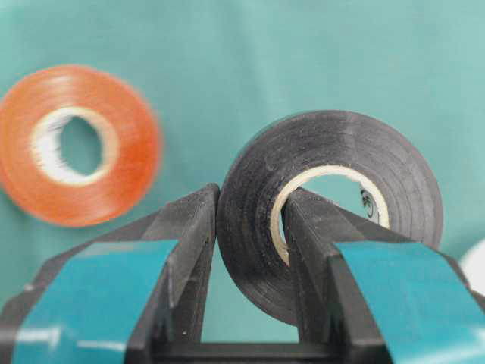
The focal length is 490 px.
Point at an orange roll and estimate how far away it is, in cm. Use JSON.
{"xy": [76, 145], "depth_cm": 24.3}
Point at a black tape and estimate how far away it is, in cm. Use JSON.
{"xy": [342, 139], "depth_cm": 14.7}
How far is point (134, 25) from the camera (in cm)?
24.0
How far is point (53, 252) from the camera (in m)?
0.249
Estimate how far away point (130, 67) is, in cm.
24.2
